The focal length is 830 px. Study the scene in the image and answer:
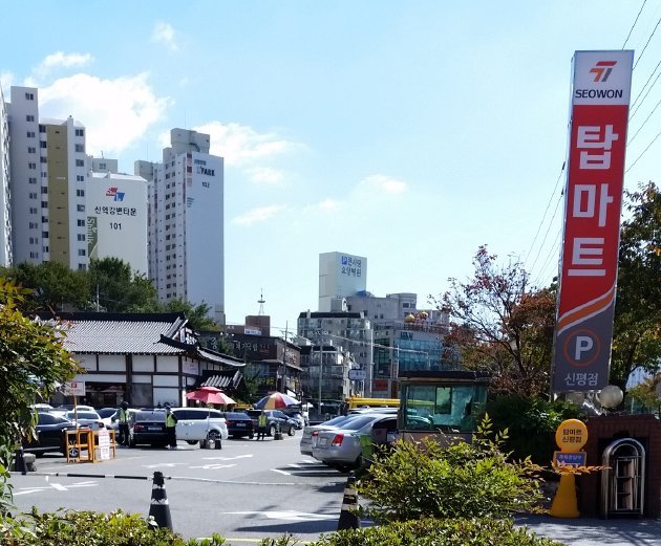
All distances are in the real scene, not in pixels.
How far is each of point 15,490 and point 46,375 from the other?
11766mm

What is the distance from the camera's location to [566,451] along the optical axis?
1203cm

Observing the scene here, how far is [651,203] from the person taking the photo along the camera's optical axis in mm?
20422

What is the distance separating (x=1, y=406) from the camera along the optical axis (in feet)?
15.0

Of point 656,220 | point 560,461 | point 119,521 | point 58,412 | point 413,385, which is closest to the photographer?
point 119,521

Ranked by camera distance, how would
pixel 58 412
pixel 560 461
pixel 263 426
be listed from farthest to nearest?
pixel 263 426, pixel 58 412, pixel 560 461

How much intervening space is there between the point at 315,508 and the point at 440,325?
48.3 ft

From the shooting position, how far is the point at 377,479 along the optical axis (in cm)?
575

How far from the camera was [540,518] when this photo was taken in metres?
12.2

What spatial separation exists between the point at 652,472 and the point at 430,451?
7446mm

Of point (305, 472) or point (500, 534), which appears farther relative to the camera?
point (305, 472)

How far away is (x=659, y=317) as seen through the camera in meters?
20.9

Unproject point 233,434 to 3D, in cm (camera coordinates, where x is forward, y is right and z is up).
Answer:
(4094, -481, -800)

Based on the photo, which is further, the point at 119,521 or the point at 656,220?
the point at 656,220

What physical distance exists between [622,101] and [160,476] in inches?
541

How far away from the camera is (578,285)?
1783 centimetres

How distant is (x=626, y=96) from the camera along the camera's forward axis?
17859 millimetres

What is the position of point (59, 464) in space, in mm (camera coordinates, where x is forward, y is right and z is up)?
(22281, -7310, -5175)

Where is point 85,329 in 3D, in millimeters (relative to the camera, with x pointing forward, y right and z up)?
(51969, -15400, -3562)

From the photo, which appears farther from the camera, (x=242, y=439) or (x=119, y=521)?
(x=242, y=439)

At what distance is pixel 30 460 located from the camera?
19.5m

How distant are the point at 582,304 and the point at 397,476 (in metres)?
13.4

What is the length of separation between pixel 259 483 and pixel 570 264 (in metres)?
8.18
